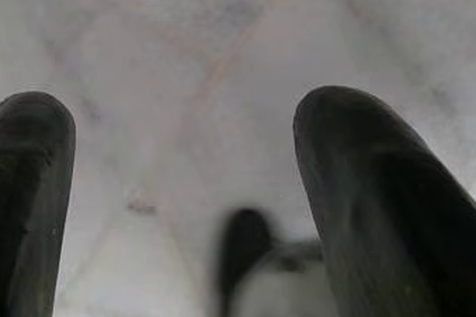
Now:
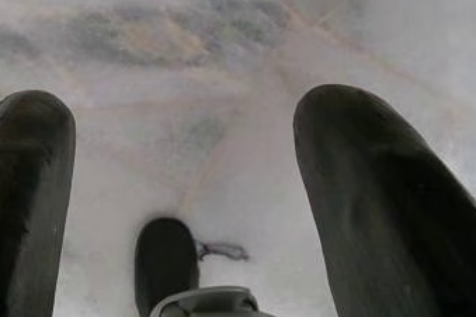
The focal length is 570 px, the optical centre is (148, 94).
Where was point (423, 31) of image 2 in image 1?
out of view
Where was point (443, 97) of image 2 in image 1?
out of view
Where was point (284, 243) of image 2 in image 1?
hidden
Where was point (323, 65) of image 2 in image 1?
out of view
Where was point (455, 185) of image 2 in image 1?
on the gripper
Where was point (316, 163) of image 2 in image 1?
on the gripper
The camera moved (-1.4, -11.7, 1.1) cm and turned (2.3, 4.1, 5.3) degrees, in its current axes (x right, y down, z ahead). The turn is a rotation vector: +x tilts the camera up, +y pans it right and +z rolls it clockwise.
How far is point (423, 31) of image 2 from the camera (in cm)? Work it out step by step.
Same point in image 1: out of view, so can't triangulate
Estimated depth ≈ 65.7 cm
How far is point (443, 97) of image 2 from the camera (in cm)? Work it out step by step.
Same point in image 1: out of view, so can't triangulate
Estimated depth ≈ 64.9 cm
